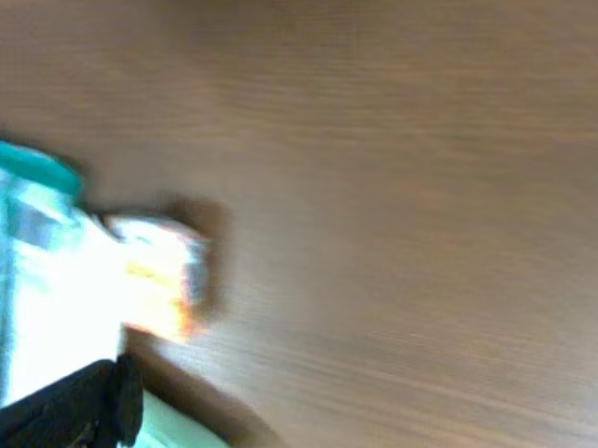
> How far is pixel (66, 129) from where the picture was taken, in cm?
38.7 centimetres.
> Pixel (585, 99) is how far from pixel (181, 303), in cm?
27.0 centimetres.
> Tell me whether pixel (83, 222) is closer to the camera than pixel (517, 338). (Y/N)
N.
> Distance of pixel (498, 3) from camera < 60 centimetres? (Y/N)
Y.
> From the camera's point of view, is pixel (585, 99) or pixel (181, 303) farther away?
Pixel (181, 303).
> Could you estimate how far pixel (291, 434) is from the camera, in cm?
33.1 centimetres.
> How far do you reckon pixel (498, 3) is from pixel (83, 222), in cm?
31.3 centimetres.
